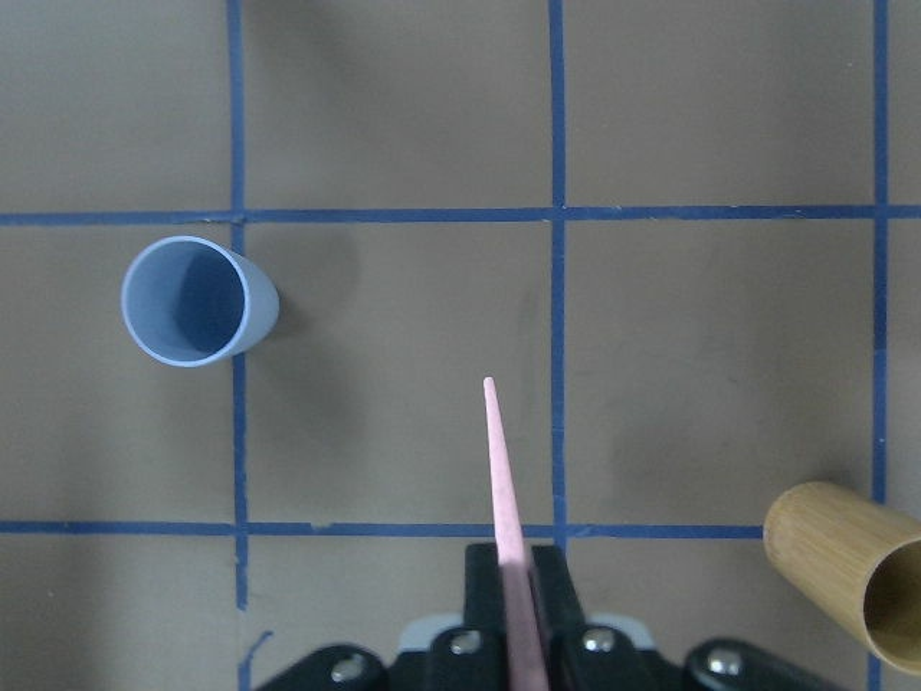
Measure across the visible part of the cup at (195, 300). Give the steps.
Physical span ≈ 8.4 cm
Opposite edges: (145, 351), (240, 256)
Span in the image = √((240 − 145)² + (351 − 256)²) = 134 px
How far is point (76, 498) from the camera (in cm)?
52.0
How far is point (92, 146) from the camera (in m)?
0.508
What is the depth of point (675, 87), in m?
0.489
